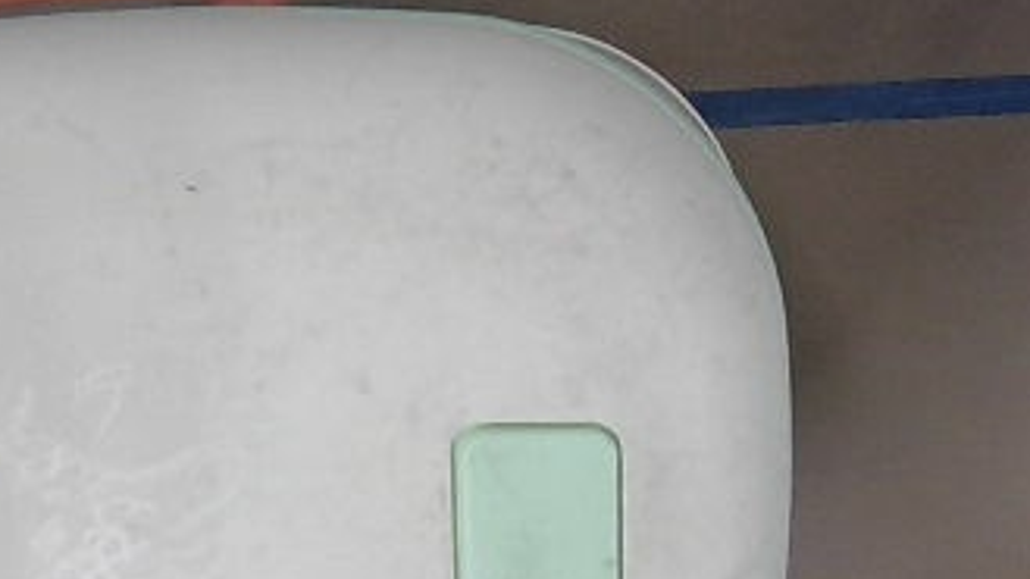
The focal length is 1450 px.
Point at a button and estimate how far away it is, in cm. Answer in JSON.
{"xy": [533, 486], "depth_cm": 21.9}
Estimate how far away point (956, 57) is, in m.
0.376
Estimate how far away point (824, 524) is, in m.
0.410
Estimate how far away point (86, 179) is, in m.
0.213
